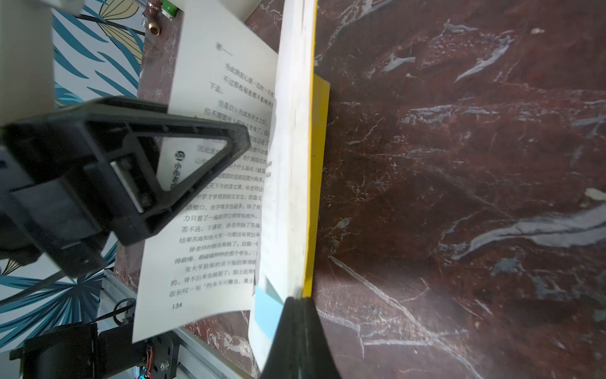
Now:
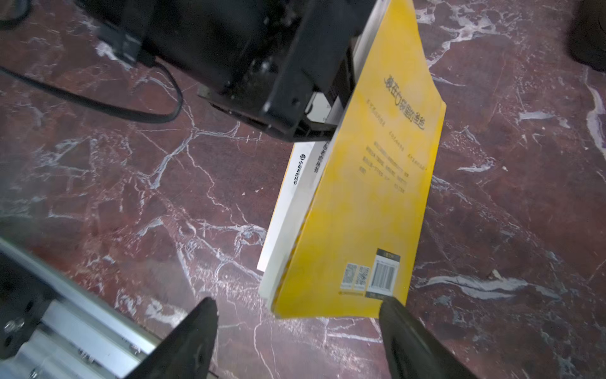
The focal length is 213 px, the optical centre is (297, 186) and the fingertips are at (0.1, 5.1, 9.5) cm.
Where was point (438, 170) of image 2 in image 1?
[429, 98]
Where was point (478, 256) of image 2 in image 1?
[543, 180]
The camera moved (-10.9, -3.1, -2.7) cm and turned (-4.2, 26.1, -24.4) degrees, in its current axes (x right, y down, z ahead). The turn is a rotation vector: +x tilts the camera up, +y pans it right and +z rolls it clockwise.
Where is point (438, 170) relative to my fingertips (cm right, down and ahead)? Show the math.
Same point in image 1: (429, 98)
Lens distortion: small
Without the rotation = (429, 98) rotated by (4.2, -26.1, 24.4) degrees = (344, 132)
Disparity in x = 344 - 438 = -94 px
Pixels from centre = 344 - 297 = 47 px
Depth = (focal length * move right - pixels from centre * move ahead) / disparity = (213 * (-10.9) - 47 * (-2.7)) / (-94) = (-2321.7 - (-126.9)) / (-94) = -2194.8 / (-94) = 23.3 cm
Right of the camera ≈ 15.4 cm
Down from the camera ≈ -1.6 cm
From the fingertips = (right, down, depth) - fingertips = (15.4, -1.6, 23.3) - (0.1, 5.1, 9.5) = (15.3, -6.7, 13.8) cm
Between the fingers? no
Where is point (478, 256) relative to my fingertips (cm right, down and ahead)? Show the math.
Same point in image 1: (543, 180)
Lens distortion: small
Without the rotation = (543, 180) rotated by (4.2, -26.1, 24.4) degrees = (378, 224)
Disparity in x = 378 - 478 = -100 px
Pixels from centre = 378 - 297 = 81 px
Depth = (focal length * move right - pixels from centre * move ahead) / disparity = (213 * (-10.9) - 81 * (-2.7)) / (-100) = (-2321.7 - (-218.7)) / (-100) = -2103 / (-100) = 21.0 cm
Right of the camera ≈ 17.8 cm
Down from the camera ≈ 6.5 cm
From the fingertips = (right, down, depth) - fingertips = (17.8, 6.5, 21.0) - (0.1, 5.1, 9.5) = (17.7, 1.4, 11.5) cm
Between the fingers? no
